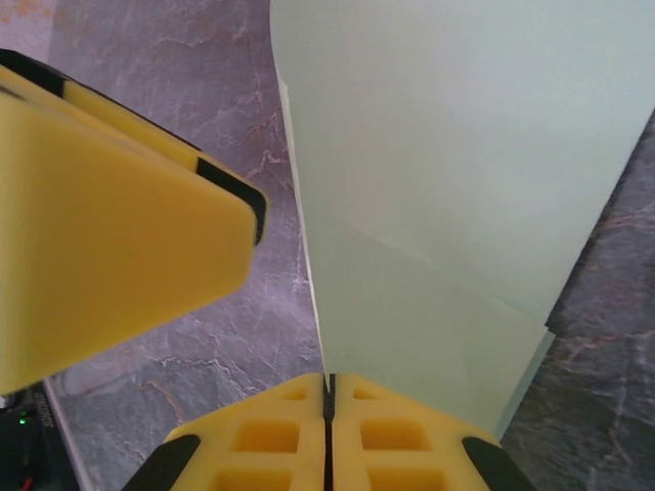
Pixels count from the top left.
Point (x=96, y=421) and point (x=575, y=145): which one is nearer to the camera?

point (x=575, y=145)

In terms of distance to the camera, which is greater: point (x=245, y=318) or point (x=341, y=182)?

point (x=245, y=318)

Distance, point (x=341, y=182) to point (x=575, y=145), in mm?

67

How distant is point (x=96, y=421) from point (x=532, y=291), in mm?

289

